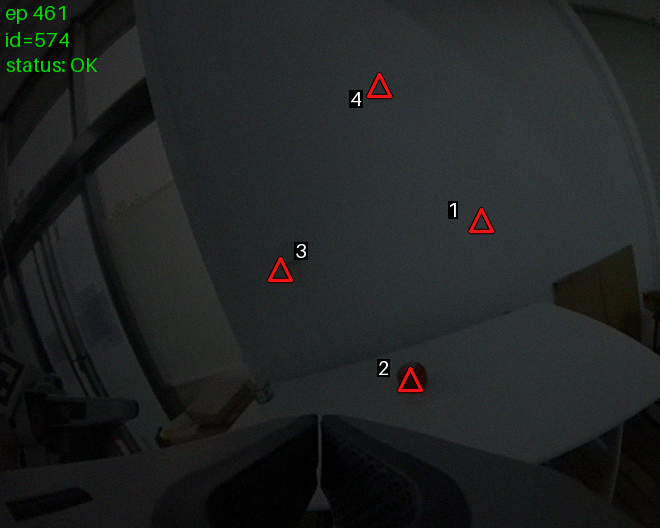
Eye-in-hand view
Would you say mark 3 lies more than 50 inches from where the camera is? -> no
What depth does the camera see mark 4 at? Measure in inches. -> That's 36.9 inches.
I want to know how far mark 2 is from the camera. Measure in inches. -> It's roughly 22.5 inches from the lens.
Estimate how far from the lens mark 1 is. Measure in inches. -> Around 36.9 inches.
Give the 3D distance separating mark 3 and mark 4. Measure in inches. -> About 33.6 inches.
